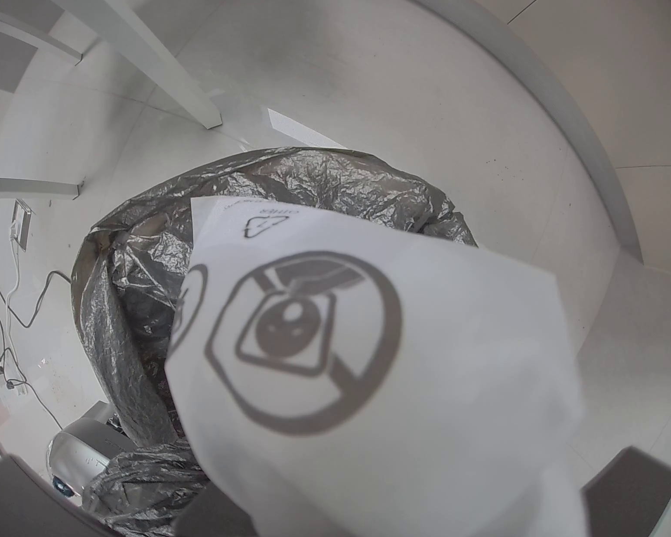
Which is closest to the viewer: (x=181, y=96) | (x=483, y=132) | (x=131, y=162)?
(x=181, y=96)

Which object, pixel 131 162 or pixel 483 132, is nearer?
pixel 131 162

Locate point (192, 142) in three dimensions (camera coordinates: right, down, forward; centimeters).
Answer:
(-21.9, -20.0, 28.4)

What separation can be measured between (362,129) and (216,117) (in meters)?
0.221

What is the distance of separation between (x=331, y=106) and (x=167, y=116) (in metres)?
0.270

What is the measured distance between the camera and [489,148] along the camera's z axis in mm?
345

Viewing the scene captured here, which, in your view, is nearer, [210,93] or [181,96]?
[181,96]

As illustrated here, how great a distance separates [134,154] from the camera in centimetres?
27.0

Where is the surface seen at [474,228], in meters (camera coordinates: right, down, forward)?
(0.248, -0.071, 0.367)

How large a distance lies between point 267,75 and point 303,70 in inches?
2.29

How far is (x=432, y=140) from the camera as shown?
0.331 m

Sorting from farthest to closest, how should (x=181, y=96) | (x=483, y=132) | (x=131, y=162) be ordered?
(x=483, y=132) > (x=131, y=162) > (x=181, y=96)

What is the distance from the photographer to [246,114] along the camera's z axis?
0.289 metres

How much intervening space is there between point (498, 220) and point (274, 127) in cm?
41.9

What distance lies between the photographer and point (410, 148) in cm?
33.0

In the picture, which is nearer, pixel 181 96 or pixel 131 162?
pixel 181 96

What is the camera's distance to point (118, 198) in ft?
0.912

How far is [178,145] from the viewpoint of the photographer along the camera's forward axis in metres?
0.281

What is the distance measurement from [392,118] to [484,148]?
0.603ft

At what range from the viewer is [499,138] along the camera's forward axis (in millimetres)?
344

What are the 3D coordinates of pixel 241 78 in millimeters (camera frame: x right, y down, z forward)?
(-143, -305, 277)

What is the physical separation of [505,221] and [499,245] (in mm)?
48

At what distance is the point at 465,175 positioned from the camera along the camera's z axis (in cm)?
34.8
